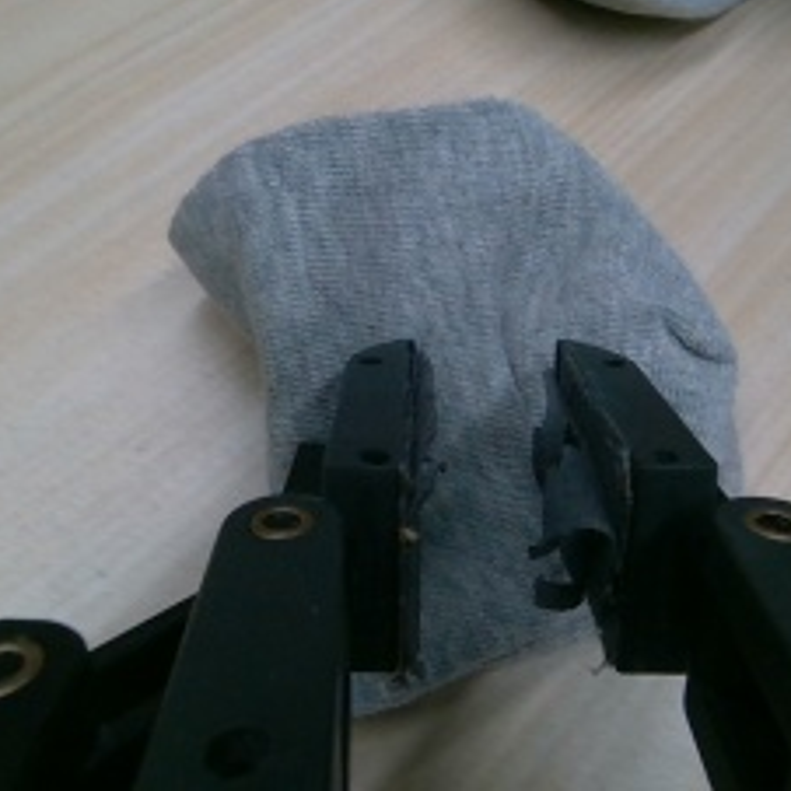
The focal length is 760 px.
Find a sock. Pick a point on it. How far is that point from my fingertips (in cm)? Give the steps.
Where the fingertips would meet: at (492, 414), depth ~ 11.2 cm
Sock: at (432, 225), depth ~ 9.5 cm
Forward = object depth - fingertip depth = 9.5 - 11.2 = -1.7 cm
Right of the fingertips ~ -0.9 cm
Down from the fingertips ~ -2.5 cm
Straight-line distance = sqrt(forward**2 + right**2 + down**2) = sqrt((-1.7)**2 + (-0.9)**2 + (-2.5)**2) = 3.2 cm
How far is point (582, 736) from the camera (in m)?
0.101
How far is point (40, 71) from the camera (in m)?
0.150
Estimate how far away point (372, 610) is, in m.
0.069
